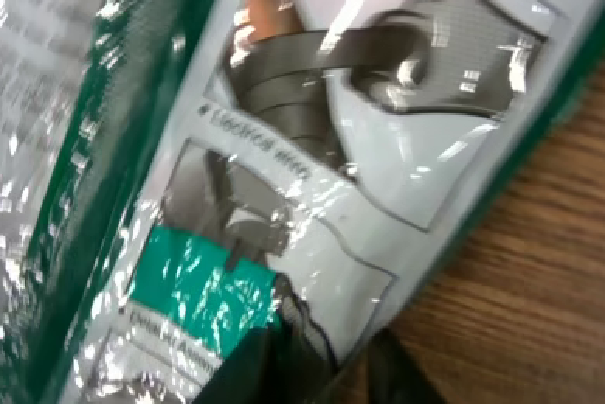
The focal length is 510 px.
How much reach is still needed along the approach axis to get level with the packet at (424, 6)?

roughly 2 cm

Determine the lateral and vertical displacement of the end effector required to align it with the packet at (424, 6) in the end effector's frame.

2 cm right / 6 cm up

